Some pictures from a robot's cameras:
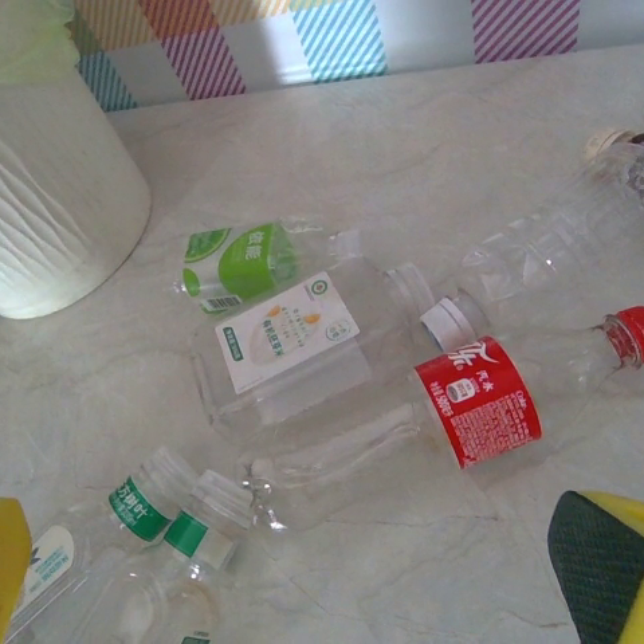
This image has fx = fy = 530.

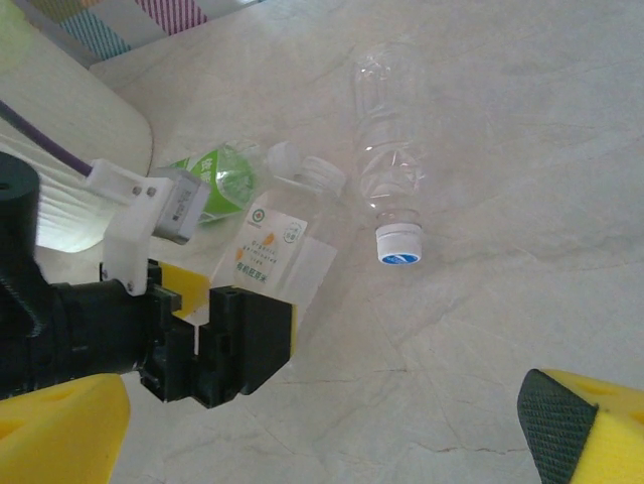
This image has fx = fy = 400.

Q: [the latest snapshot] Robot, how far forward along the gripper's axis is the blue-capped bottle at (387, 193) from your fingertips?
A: about 20.6 centimeters
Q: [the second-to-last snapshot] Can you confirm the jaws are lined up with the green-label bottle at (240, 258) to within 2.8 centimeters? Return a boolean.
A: false
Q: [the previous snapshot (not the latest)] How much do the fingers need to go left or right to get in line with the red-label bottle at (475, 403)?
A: right by 9.7 centimeters
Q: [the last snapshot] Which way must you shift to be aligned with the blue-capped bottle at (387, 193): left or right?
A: right
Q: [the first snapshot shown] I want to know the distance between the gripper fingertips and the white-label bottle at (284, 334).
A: about 25.4 centimeters
